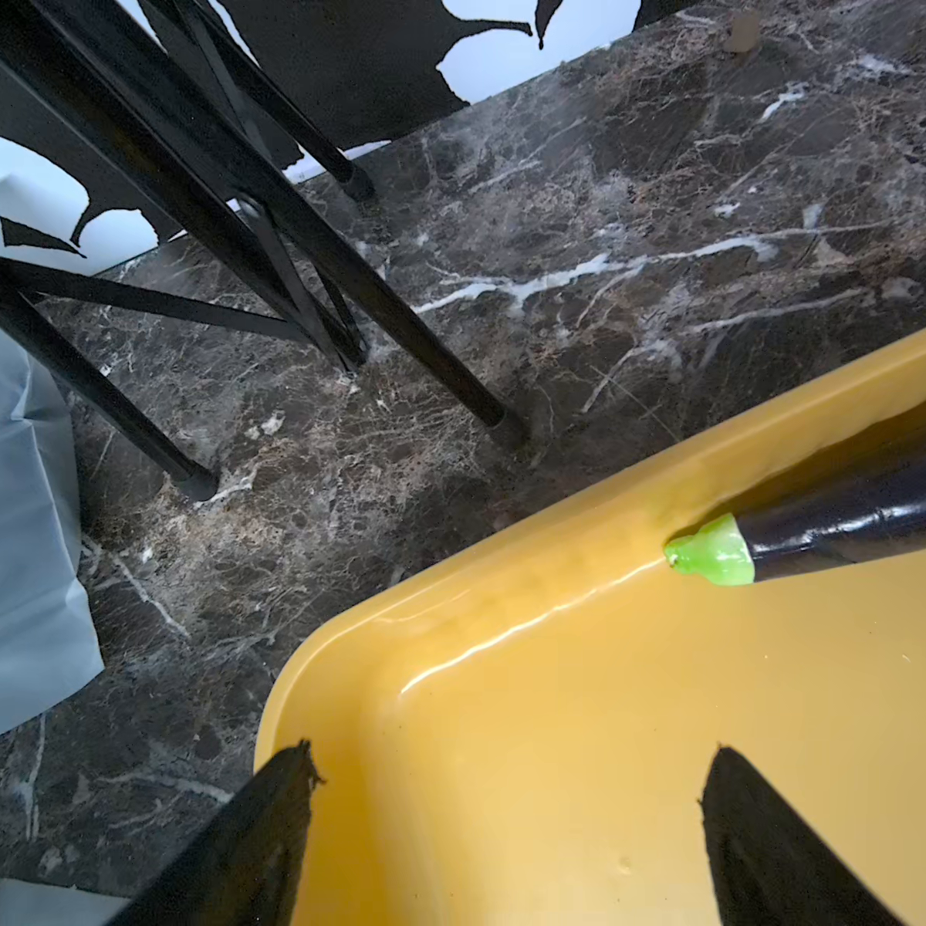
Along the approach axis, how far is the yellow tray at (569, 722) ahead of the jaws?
Estimated 0.104 meters.
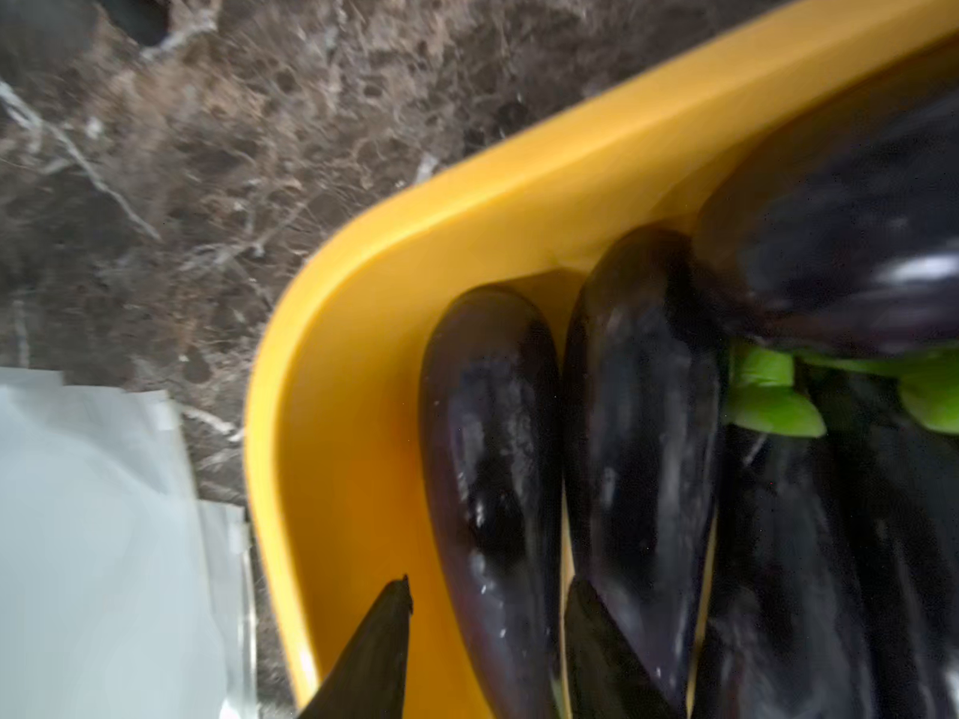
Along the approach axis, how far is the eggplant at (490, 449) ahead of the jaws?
Estimated 0.018 meters.
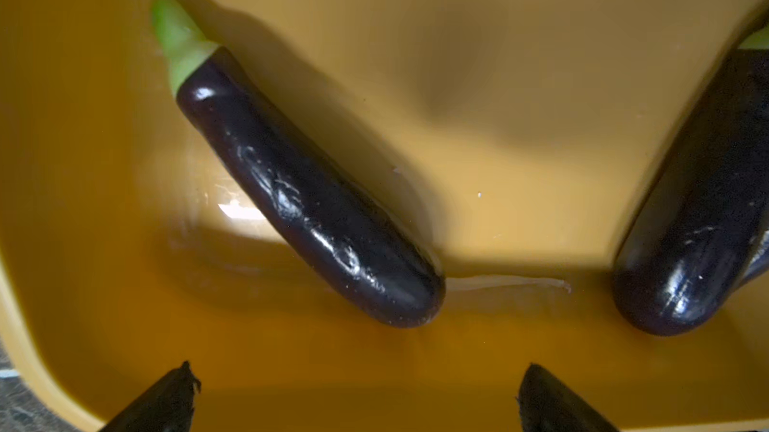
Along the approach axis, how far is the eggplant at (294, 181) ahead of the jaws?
Estimated 0.049 meters.
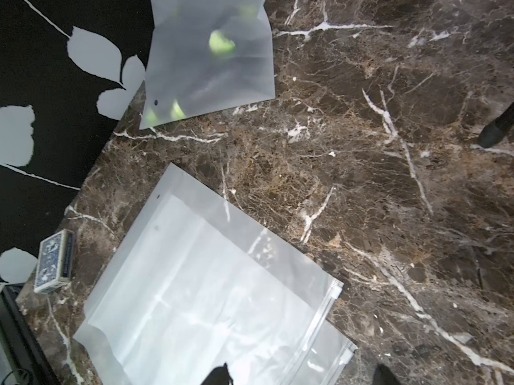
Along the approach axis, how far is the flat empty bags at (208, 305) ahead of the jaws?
Estimated 0.183 meters.
